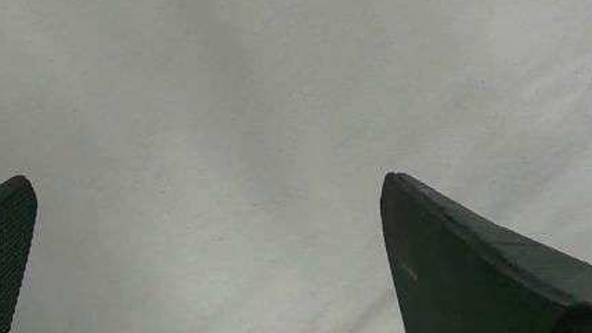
Hey, is the hand aimed at the cloth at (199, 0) to within about 0.6 in? (yes/no)
no

How far is the cloth from where the picture was taken?
about 10.0 in

